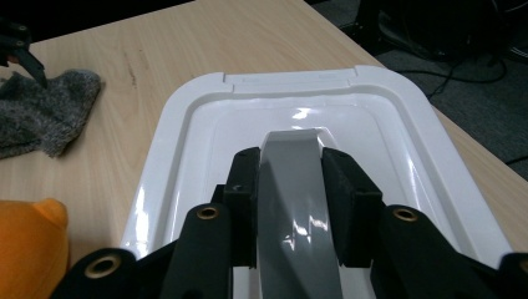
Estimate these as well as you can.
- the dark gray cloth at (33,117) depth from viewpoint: 12.0 in
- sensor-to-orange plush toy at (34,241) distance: 7.6 in
